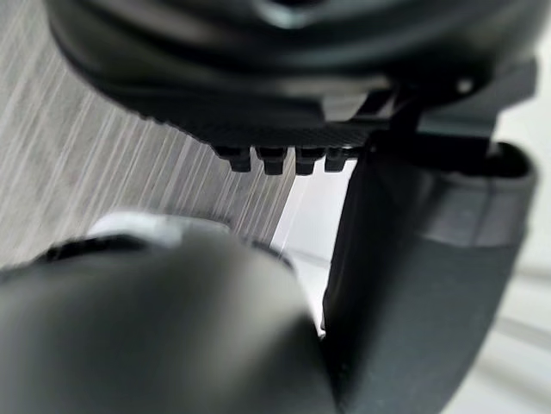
[INFO] depth of point (79,128) (meters): 0.529
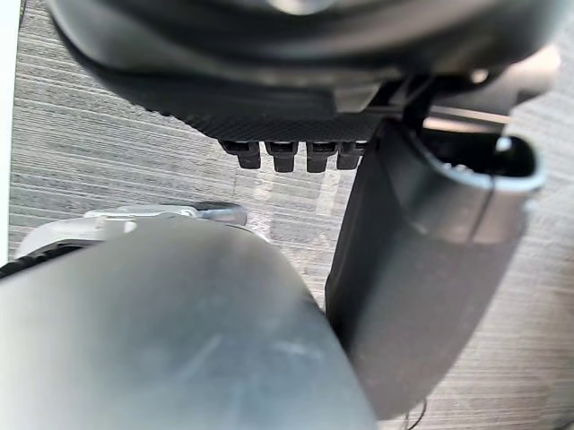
[INFO] depth of point (257,180) (meters): 0.613
